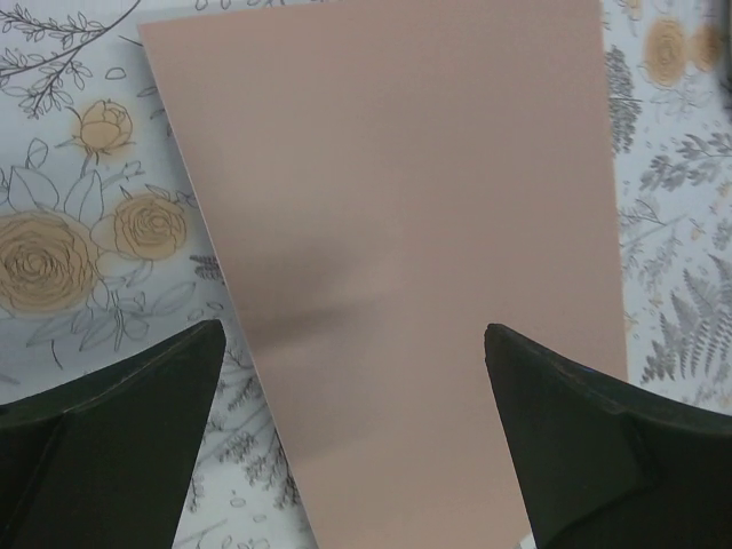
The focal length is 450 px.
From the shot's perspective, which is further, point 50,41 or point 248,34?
point 248,34

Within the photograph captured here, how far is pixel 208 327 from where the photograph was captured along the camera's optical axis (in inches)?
5.46

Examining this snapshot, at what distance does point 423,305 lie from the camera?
23.1 centimetres

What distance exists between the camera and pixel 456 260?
0.23 meters

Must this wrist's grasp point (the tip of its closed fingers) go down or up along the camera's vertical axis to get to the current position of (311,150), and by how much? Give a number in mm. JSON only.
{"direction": "up", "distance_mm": 74}

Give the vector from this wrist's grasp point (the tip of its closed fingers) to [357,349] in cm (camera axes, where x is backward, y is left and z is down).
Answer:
(-6.9, -0.2, 1.6)

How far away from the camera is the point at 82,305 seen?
0.17m

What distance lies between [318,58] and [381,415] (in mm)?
171

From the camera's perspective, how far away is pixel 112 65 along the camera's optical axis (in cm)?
16.3

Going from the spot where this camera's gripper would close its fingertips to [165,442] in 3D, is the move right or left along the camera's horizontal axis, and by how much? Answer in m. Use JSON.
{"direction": "left", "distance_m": 0.045}

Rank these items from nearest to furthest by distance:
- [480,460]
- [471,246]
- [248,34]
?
[248,34]
[471,246]
[480,460]

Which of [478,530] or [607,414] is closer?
[607,414]

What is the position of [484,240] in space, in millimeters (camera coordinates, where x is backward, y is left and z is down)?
(-241, -68, -20)

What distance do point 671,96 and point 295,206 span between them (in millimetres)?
263

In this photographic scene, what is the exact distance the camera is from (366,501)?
0.24 metres

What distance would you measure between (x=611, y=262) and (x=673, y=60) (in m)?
0.13

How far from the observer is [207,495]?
0.20 metres

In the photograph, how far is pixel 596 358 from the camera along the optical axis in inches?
11.61

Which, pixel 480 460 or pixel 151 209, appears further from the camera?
pixel 480 460

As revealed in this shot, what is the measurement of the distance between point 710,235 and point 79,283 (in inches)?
15.84

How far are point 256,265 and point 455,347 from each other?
0.384 ft

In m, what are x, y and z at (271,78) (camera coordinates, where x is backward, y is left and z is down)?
(-0.183, 0.035, -0.082)

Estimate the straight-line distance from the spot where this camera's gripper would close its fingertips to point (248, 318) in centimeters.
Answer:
6.5

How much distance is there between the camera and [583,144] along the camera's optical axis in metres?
0.26

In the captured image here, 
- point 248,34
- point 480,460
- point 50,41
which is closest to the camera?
point 50,41

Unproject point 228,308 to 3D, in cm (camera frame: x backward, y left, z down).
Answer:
(-19.5, 5.6, 1.3)

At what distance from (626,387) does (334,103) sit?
0.16m
